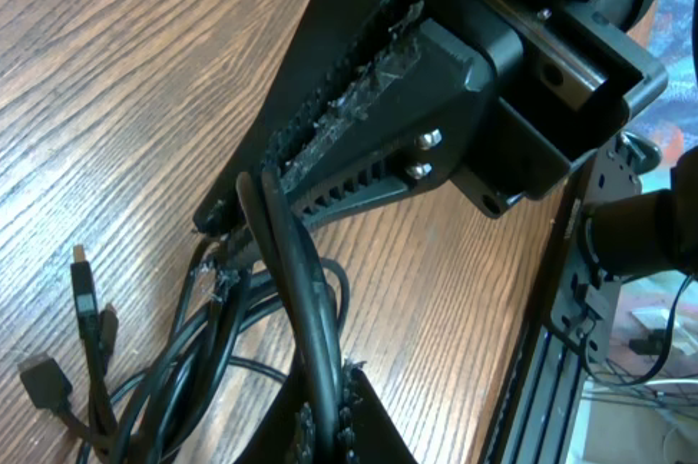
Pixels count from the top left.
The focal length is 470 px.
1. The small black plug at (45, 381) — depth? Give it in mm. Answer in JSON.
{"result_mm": 212}
